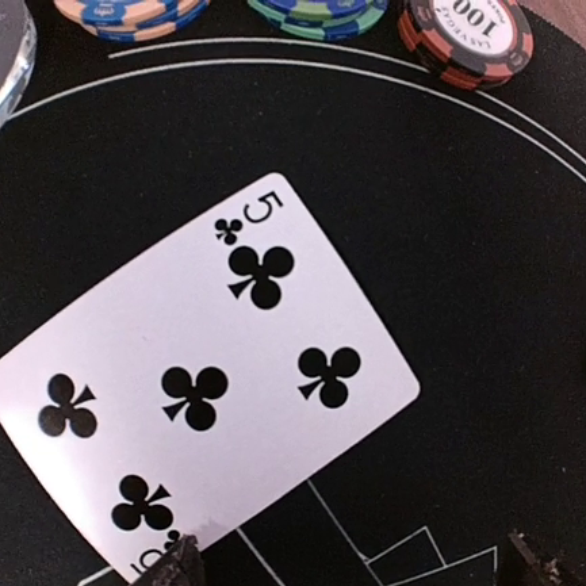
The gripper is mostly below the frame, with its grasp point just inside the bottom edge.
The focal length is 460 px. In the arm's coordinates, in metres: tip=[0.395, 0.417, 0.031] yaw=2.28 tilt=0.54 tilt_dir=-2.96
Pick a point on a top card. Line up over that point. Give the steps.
Top card: at (230, 359)
Spot straight below the gripper: (341, 547)
Offset right in the picture: about -0.025 m
Offset up in the picture: about 0.046 m
Picture right, in the arm's axes = (cos(yaw), sin(yaw)) = (cos(2.28), sin(2.28)) = (-0.651, 0.759)
Picture up, in the arm's axes = (-sin(yaw), cos(yaw)) = (-0.759, -0.651)
Move = offset right * picture right + offset up * picture up = -0.025 * (-0.651, 0.759) + 0.046 * (-0.759, -0.651) = (-0.019, -0.049) m
Goal = tip + move = (0.395, 0.417) + (-0.019, -0.049) = (0.376, 0.368) m
Length of the move = sqrt((-0.019)^2 + (-0.049)^2) = 0.053 m
Lined up already (within 0.02 m)? 0.053 >= 0.02, so no
